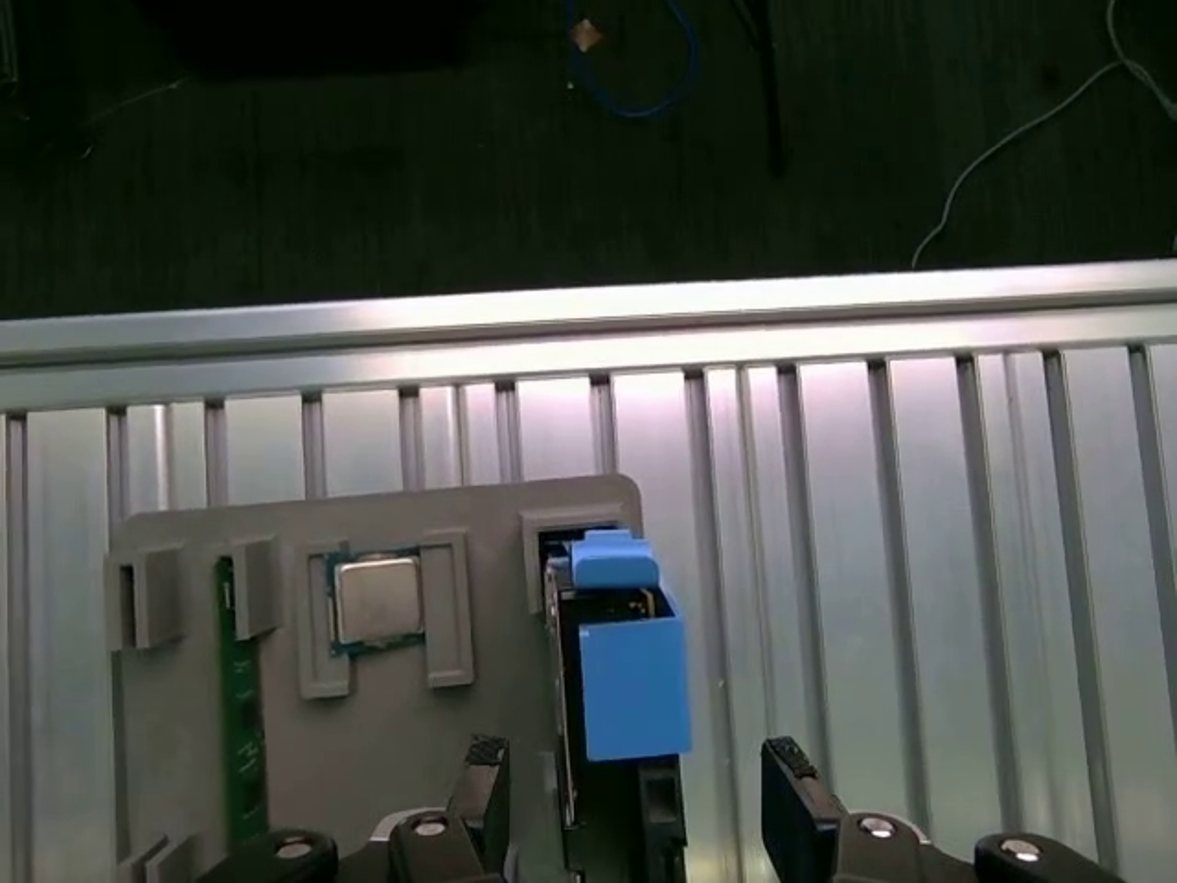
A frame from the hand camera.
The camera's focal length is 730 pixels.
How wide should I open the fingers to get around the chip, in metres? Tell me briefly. The real width of the chip is roughly 0.032m.
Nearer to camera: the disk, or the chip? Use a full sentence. From the camera's viewpoint, the closer of the disk and the chip is the disk.
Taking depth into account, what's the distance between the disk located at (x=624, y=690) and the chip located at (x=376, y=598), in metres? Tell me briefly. The disk and the chip are 0.163m apart.
